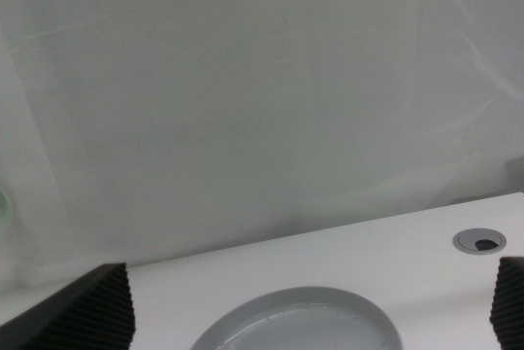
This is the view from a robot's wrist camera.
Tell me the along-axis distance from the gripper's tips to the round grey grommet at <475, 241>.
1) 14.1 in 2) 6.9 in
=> 1)
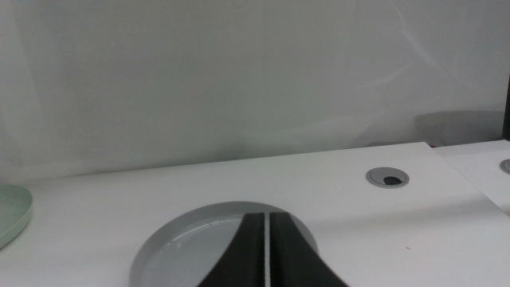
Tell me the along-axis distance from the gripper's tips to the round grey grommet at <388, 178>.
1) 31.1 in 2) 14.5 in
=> 2)
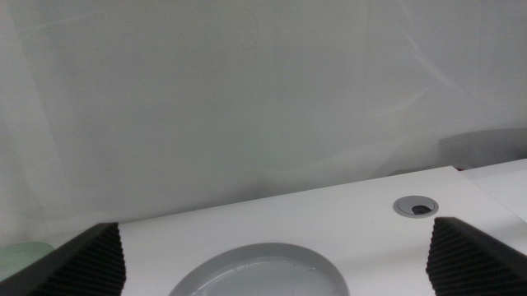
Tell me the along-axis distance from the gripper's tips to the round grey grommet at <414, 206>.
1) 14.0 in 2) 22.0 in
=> 1)
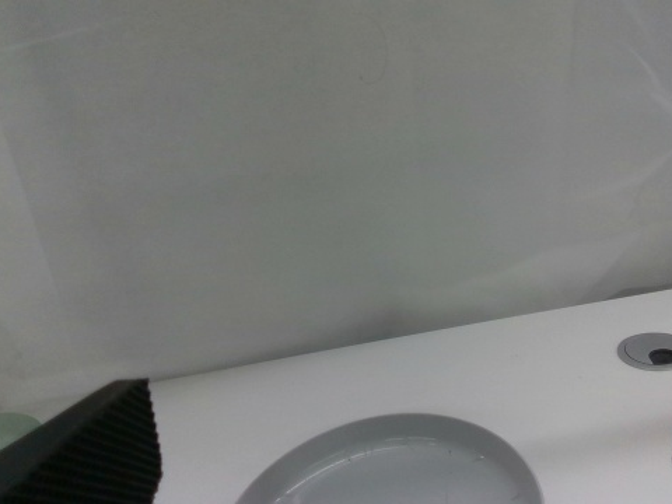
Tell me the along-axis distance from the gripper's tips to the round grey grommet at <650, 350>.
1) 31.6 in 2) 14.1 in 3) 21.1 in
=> 2)
